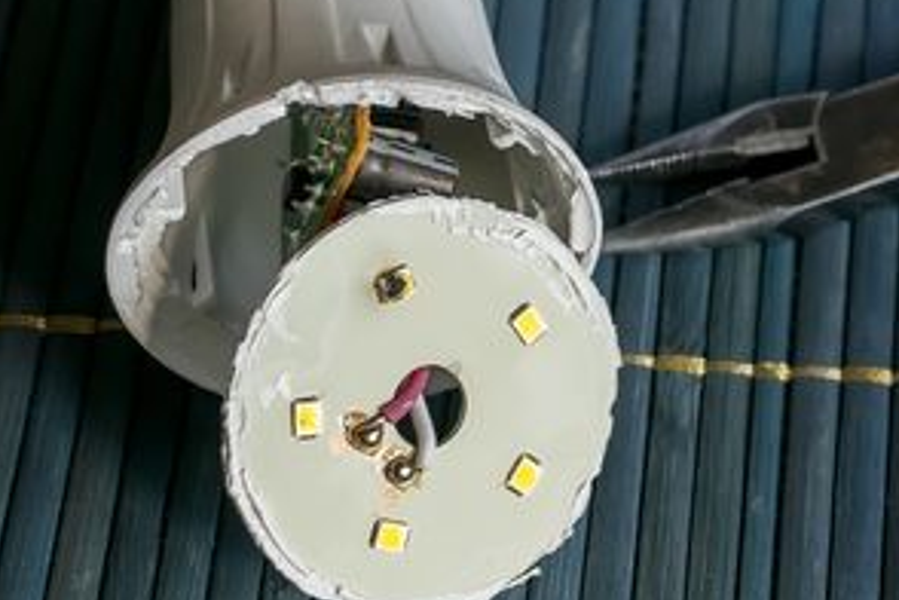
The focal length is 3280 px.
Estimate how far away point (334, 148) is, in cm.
35.4
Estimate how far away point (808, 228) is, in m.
0.378
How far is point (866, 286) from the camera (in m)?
0.381
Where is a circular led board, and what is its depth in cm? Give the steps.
Pixel: (362, 362)
Edges: (322, 598), (518, 215)
Size in the image = √((518 − 322)² + (598 − 215)²) = 430 px
True size ≈ 4.5 cm
Depth = focal length × true size ÷ size in the image = 3280 × 4.5 ÷ 430 = 34.3 cm
